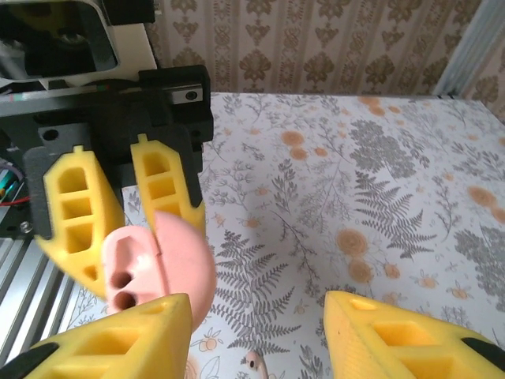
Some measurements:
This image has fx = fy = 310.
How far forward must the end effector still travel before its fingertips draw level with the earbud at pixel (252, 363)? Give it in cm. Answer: 12.5 centimeters
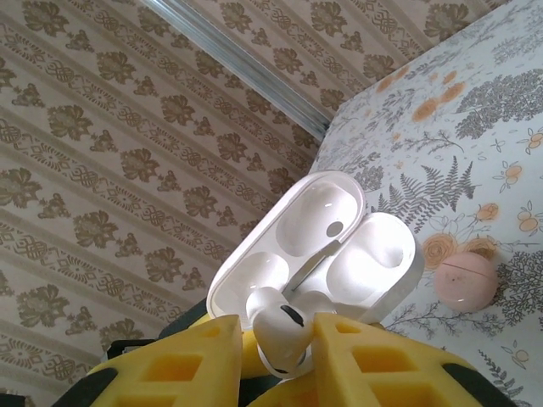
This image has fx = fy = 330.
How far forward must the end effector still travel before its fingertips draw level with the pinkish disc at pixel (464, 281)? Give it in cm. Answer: 13.7 centimeters
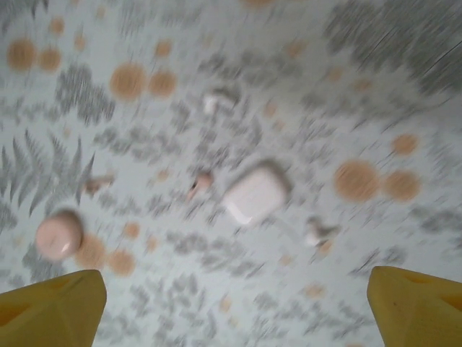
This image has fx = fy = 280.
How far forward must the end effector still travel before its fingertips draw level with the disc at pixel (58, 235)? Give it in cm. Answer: 18.0 centimeters
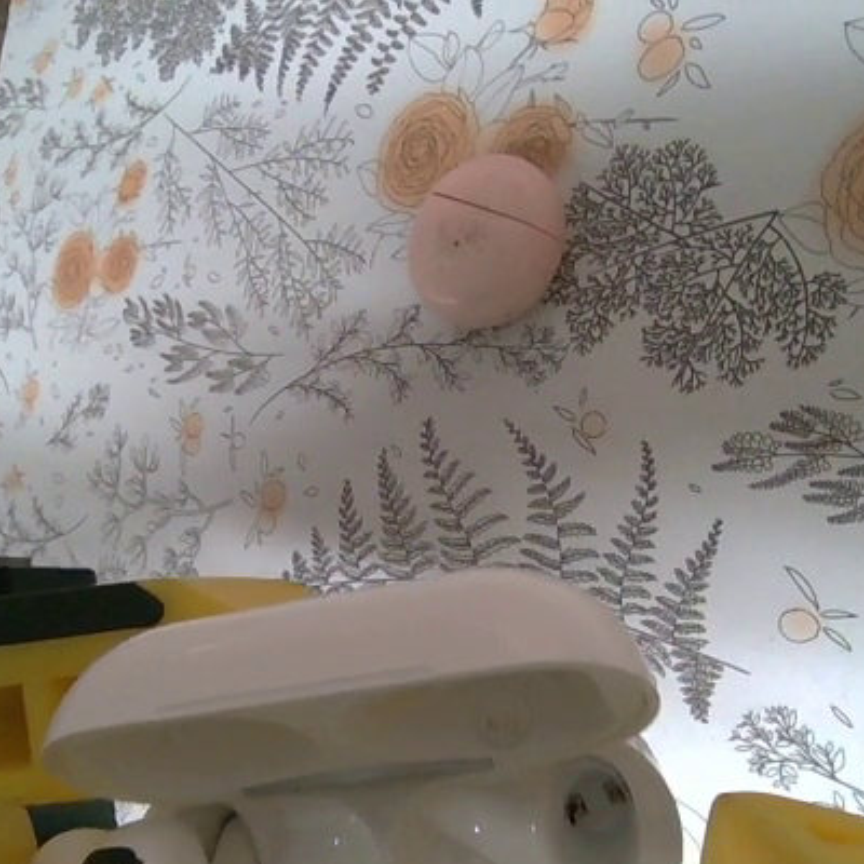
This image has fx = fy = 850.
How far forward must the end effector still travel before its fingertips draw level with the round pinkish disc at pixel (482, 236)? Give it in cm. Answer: 17.7 centimeters
